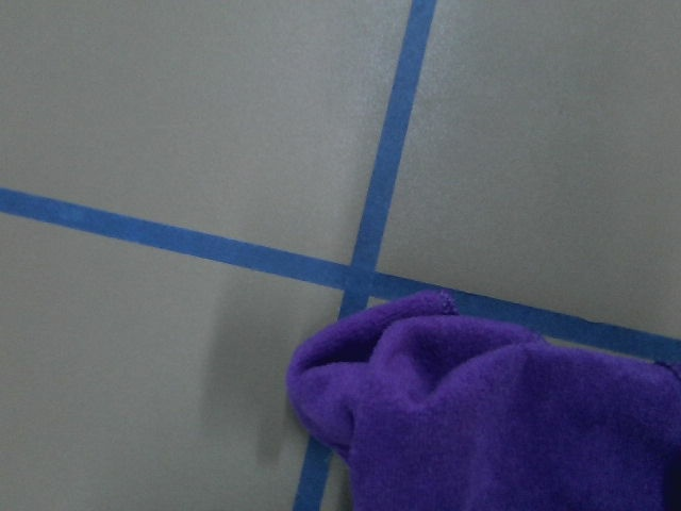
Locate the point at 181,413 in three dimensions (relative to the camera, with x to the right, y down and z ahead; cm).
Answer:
(-6.3, 6.3, 19.4)

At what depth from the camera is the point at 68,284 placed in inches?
7.88

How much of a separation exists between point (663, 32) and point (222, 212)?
0.205m

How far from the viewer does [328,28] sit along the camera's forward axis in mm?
214

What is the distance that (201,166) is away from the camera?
0.206 meters

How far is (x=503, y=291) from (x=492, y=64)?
3.83 inches

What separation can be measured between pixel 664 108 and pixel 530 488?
0.541ft

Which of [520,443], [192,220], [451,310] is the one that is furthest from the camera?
[192,220]

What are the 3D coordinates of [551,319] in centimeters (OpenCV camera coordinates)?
(8.5, 2.7, 19.7)

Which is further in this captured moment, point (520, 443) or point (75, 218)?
point (75, 218)

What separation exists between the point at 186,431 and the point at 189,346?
33 millimetres

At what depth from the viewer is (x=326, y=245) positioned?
20.1cm

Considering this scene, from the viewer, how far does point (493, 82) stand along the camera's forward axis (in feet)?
0.688

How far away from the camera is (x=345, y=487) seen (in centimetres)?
19.0

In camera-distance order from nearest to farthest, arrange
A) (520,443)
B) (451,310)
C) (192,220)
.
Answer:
(520,443) → (451,310) → (192,220)

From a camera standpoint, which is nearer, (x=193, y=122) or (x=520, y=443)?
(x=520, y=443)

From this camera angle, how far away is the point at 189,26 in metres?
0.214

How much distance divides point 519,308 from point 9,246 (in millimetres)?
211

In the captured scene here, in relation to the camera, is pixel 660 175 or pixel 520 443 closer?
pixel 520 443

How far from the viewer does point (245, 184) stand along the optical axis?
205mm

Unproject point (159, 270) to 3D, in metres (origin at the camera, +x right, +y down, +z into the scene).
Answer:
(-0.074, 0.007, 0.201)

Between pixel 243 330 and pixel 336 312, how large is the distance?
3.8 centimetres

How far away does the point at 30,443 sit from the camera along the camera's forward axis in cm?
19.2
